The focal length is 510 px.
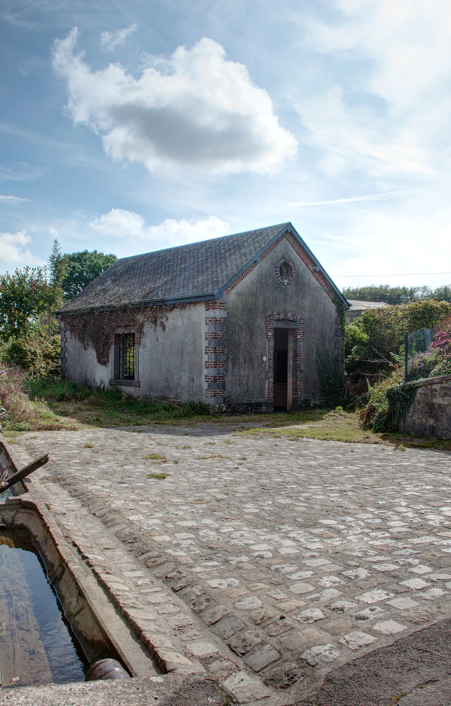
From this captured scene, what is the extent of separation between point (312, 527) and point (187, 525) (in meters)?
1.22

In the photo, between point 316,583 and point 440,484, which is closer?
point 316,583

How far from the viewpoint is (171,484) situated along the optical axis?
6828mm

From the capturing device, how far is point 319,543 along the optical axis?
14.8ft

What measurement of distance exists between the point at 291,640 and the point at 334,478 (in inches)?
174

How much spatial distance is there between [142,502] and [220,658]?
3189mm

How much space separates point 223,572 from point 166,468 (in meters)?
4.07

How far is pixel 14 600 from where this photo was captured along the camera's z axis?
4.17 metres

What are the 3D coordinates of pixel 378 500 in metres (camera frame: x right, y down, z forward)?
(1.79, 1.72, 6.01)

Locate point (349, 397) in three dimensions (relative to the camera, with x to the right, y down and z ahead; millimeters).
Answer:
(4186, 1503, 17359)

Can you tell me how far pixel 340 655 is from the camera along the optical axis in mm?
2775

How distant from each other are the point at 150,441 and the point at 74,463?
2.56 metres

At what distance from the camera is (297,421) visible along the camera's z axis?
14328 millimetres

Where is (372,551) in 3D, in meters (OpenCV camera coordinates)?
(1.23, 1.66, 4.31)

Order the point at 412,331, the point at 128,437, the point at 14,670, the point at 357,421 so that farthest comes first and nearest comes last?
the point at 412,331
the point at 357,421
the point at 128,437
the point at 14,670

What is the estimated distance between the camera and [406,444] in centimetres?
1045

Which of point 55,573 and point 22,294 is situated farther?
point 22,294

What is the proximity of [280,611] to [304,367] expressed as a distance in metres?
13.9

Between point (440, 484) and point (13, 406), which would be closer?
point (440, 484)

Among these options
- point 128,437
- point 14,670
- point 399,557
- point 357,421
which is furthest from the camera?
point 357,421

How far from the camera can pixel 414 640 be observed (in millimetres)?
2906

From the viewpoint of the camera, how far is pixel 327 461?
8.59m

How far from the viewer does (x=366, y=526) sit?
4980 millimetres
